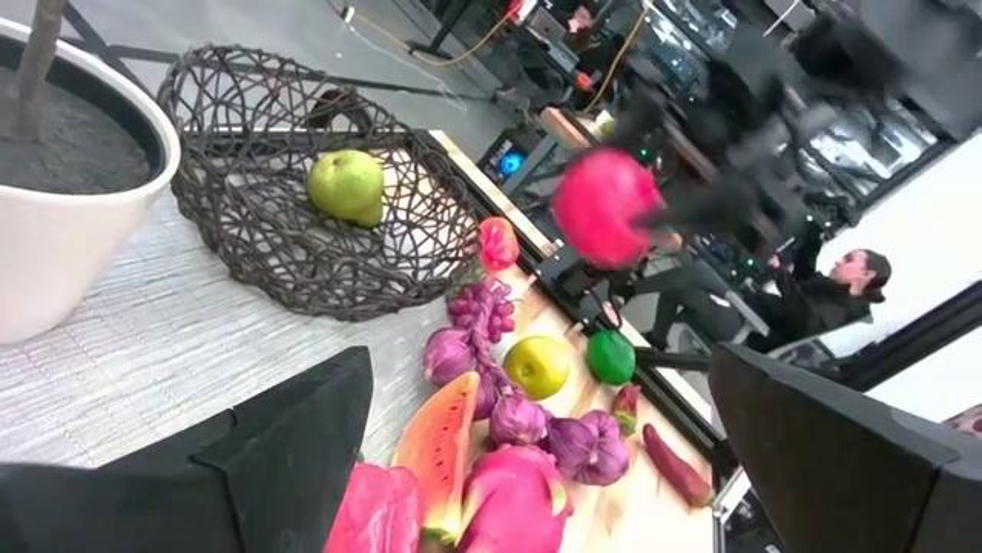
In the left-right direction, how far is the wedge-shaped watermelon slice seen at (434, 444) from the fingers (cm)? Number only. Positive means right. -5.7
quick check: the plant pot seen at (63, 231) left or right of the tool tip left
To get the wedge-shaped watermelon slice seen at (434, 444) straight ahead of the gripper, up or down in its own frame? down
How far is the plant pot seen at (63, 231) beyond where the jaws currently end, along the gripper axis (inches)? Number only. 4.9
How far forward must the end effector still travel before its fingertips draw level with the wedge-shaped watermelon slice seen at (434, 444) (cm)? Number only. 21.7
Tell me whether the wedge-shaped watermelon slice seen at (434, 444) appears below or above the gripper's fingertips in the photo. below
